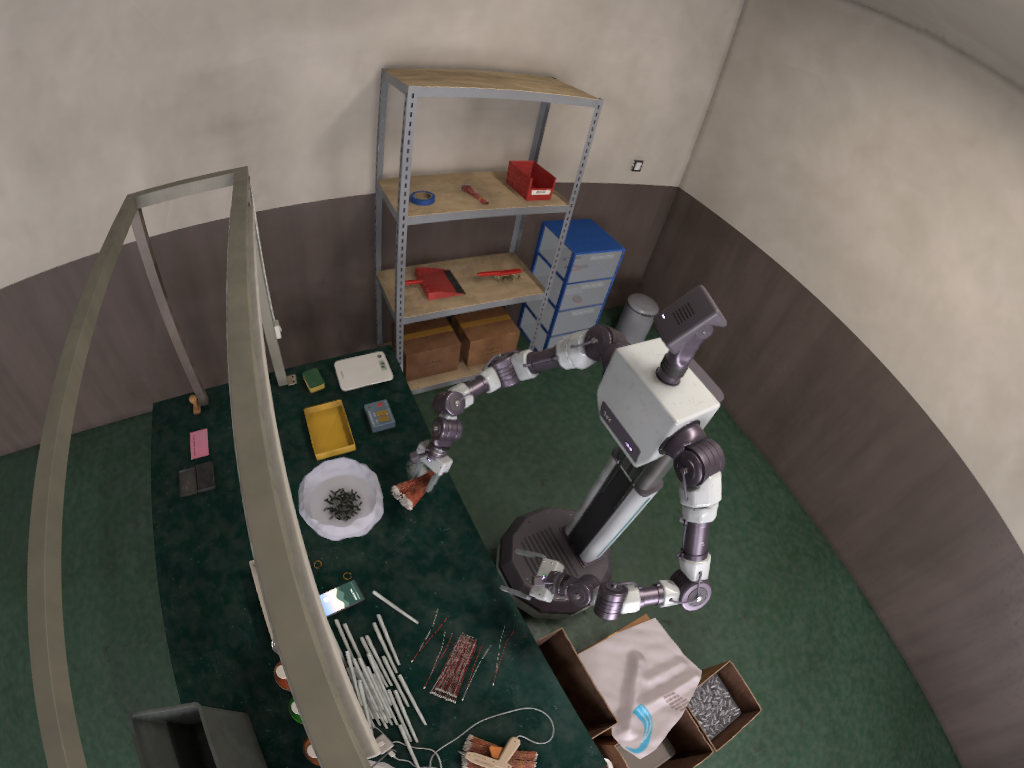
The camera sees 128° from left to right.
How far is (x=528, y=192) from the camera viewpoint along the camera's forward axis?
2.06 m

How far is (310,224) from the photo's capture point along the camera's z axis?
2039 mm

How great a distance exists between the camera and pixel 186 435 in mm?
1440

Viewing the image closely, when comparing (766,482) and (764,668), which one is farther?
(766,482)

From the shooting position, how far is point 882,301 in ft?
6.27

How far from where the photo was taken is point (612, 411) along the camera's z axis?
1.19 metres

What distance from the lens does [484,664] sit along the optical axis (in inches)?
45.43

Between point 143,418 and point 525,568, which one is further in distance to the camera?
point 143,418

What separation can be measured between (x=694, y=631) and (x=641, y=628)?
2.063 feet

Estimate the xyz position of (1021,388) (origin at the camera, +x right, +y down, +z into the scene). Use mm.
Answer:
(2501, 22, 1226)

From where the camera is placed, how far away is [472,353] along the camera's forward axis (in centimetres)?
277.7

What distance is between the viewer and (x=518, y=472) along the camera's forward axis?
251.6 cm

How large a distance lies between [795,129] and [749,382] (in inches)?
68.26

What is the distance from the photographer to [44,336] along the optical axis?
151.4 cm

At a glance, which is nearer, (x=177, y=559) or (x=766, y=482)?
(x=177, y=559)

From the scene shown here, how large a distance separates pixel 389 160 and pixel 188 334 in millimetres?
1445

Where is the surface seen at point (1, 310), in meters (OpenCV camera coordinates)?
(-2.620, -0.377, 1.253)

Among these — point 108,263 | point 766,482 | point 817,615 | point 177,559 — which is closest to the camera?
point 108,263

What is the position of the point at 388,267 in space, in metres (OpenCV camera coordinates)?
(-0.700, -0.661, 2.471)

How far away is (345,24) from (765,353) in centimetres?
303.6

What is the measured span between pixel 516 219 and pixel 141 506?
2.75m

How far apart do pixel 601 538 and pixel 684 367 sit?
3.243 feet

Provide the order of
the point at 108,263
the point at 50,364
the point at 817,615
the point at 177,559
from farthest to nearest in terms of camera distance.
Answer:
1. the point at 817,615
2. the point at 50,364
3. the point at 177,559
4. the point at 108,263
